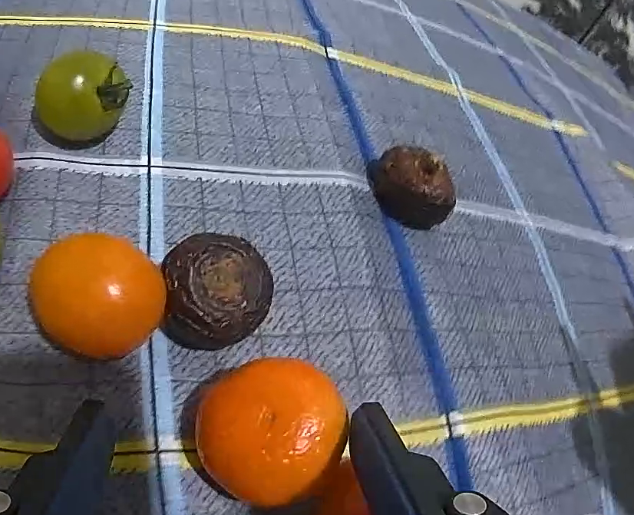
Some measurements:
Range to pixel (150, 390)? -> About 12.8 cm from the camera.
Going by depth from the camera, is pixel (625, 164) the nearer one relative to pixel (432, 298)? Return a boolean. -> false
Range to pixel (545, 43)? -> 53.4 cm from the camera.
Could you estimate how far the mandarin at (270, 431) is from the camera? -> 10.4 cm.
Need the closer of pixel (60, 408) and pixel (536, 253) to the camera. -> Pixel (60, 408) is closer to the camera.
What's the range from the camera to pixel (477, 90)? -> 32.7 cm, roughly.
